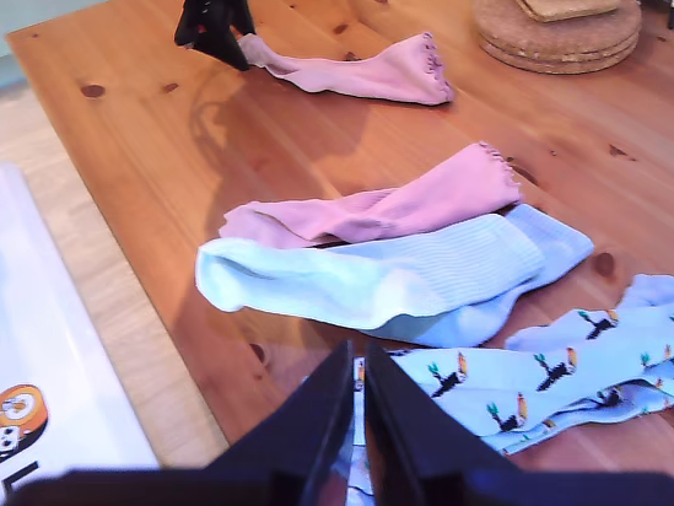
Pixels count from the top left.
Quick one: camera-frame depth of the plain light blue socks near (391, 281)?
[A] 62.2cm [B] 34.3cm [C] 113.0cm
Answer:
[B] 34.3cm
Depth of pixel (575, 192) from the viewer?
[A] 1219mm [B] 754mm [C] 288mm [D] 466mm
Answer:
[D] 466mm
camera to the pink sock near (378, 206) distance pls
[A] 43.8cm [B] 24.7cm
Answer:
[A] 43.8cm
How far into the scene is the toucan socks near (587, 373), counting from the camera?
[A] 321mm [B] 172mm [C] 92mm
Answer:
[A] 321mm
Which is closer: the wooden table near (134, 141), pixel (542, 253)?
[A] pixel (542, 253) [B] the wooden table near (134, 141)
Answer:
[A] pixel (542, 253)
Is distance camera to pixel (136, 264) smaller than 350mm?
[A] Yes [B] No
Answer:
[B] No
